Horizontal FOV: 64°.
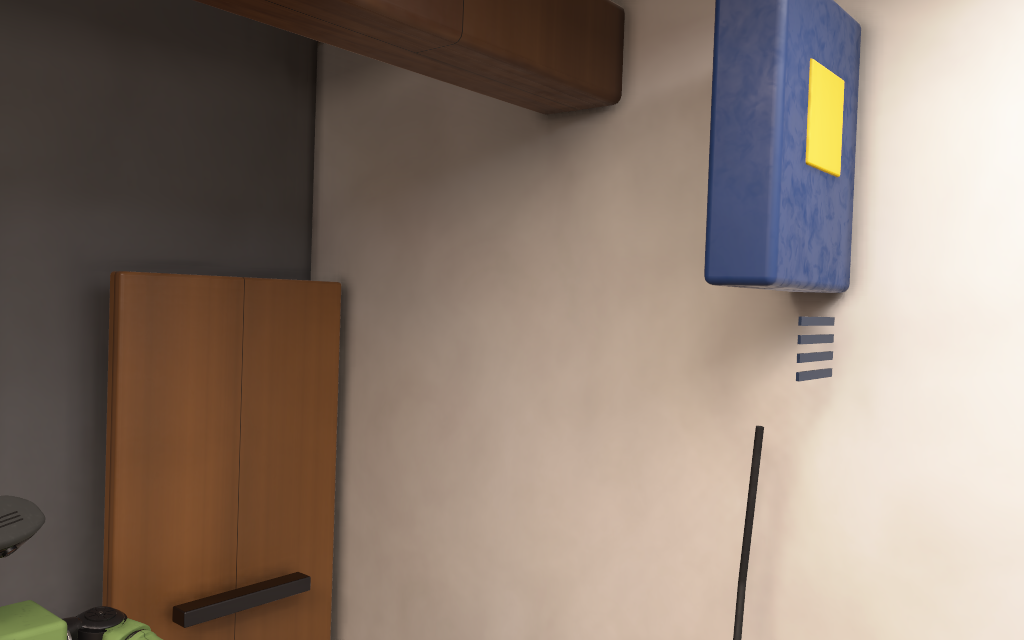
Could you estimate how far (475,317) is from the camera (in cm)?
211.3

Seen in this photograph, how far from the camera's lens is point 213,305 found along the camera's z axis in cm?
209.9

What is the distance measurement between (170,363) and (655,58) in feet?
4.418

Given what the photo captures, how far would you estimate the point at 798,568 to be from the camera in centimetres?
158.4

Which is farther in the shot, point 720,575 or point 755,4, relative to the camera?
point 720,575

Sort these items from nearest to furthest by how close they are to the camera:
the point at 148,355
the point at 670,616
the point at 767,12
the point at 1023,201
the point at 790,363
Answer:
1. the point at 767,12
2. the point at 1023,201
3. the point at 790,363
4. the point at 670,616
5. the point at 148,355

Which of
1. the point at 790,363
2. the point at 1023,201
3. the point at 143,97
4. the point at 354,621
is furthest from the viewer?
the point at 354,621

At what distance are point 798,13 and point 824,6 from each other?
120mm

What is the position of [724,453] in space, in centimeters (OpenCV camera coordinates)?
(43.2, 27.2, 168.0)

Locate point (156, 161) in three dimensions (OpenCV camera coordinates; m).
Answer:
(-0.927, -0.413, 2.153)

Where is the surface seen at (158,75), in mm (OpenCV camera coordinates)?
(-919, -636, 2147)

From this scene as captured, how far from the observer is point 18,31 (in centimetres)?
189.0

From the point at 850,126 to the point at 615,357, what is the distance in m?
0.677

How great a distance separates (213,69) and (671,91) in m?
1.280

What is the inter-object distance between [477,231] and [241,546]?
1.043m

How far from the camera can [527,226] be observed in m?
2.007

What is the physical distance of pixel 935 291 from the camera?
1.434 metres

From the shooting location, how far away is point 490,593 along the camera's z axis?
6.815ft

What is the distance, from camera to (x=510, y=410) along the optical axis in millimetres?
2038

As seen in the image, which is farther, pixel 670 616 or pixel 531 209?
pixel 531 209

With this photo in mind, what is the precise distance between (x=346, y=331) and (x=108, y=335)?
0.637 meters

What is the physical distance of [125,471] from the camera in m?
1.942
